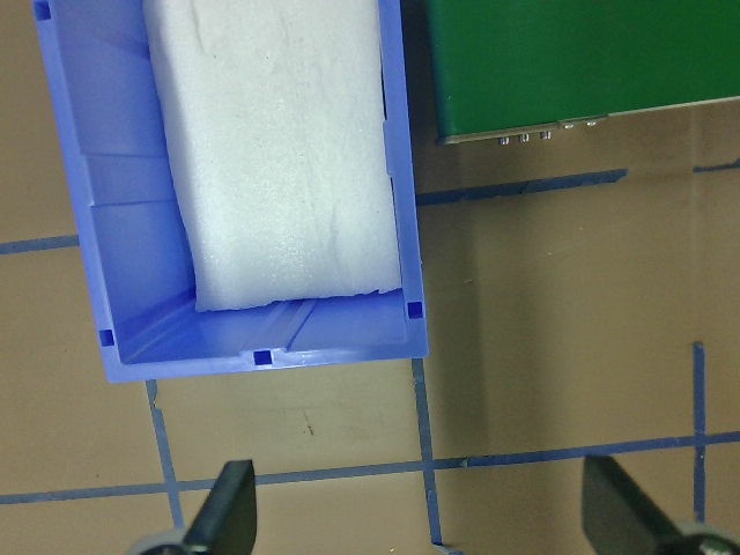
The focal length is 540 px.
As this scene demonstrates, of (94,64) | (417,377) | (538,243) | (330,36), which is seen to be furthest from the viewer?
(417,377)

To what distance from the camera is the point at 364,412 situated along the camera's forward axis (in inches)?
19.46

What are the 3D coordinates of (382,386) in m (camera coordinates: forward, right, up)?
(0.488, 0.002, -0.098)

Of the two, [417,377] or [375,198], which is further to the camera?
[417,377]

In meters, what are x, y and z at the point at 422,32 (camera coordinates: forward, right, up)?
(0.417, 0.033, 0.190)

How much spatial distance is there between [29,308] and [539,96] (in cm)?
46.5

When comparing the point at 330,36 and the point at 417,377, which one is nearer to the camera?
the point at 330,36

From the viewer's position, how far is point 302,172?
0.414 m

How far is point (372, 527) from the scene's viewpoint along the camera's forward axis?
52.1 centimetres

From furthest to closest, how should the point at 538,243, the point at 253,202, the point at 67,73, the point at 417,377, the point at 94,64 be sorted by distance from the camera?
the point at 417,377 > the point at 538,243 > the point at 253,202 > the point at 94,64 > the point at 67,73

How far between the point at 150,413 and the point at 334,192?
0.906 ft

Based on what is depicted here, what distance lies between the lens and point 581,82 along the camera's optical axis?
36.0 cm

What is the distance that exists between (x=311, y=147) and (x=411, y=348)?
180 millimetres

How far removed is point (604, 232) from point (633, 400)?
157 millimetres

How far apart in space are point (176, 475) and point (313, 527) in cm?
14.2

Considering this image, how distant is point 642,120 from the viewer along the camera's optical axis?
0.429 meters

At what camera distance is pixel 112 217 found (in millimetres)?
347

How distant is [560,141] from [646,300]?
6.17 inches

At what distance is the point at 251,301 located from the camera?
43.8 centimetres

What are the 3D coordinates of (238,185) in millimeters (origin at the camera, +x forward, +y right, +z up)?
(418, -109, 72)

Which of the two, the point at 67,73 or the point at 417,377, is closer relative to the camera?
the point at 67,73

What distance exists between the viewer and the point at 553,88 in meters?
0.361

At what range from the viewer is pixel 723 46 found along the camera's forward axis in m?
0.352
